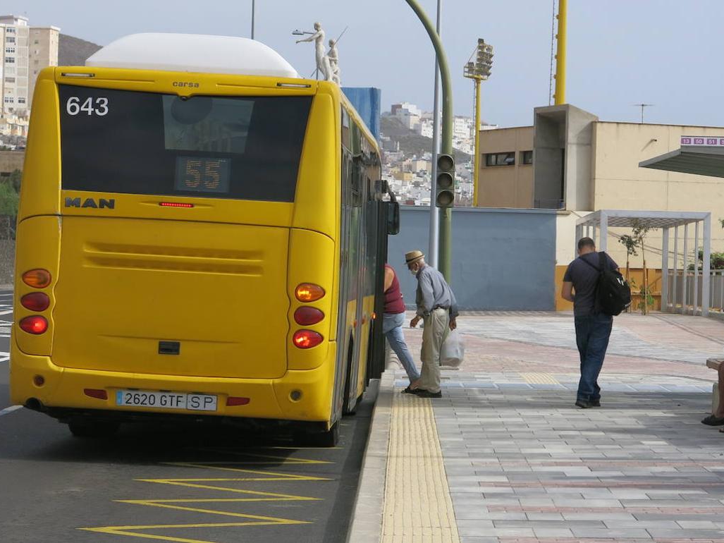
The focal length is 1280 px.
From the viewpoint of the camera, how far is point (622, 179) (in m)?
57.6

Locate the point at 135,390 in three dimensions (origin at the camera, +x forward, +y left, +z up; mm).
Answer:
(9108, 1606, -843)

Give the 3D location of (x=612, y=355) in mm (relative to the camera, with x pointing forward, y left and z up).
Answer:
(21847, -4308, -1446)

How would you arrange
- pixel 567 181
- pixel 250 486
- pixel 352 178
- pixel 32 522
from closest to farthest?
pixel 32 522
pixel 250 486
pixel 352 178
pixel 567 181

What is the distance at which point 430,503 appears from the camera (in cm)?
738

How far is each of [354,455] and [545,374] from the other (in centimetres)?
739

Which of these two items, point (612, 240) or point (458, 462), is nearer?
point (458, 462)

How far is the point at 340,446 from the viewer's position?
10.9 m

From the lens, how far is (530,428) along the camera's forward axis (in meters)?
11.2

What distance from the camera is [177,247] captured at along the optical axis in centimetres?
903

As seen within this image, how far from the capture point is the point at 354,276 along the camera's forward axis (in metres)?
11.0

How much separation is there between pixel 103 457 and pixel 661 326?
23.7 meters

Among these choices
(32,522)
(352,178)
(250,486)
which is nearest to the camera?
(32,522)

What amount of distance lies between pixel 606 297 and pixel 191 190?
201 inches

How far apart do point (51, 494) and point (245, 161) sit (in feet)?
8.81

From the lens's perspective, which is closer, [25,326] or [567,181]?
[25,326]

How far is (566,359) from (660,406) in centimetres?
802

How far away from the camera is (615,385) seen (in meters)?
15.7

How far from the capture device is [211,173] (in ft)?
30.0

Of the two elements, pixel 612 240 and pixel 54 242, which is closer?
pixel 54 242

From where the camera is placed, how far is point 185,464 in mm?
9594

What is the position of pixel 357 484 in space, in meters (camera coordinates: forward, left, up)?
(8.68, 0.03, -1.45)

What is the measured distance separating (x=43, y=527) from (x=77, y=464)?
2.33 meters
